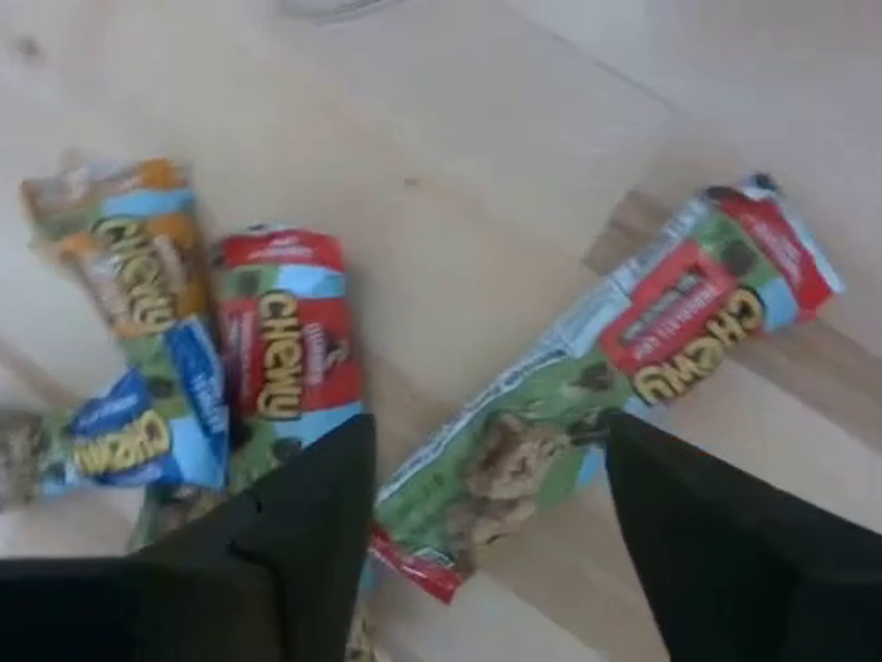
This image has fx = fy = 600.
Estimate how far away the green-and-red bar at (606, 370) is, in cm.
14.7
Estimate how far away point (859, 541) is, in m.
0.06
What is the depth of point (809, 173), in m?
0.14
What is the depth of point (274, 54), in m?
0.17
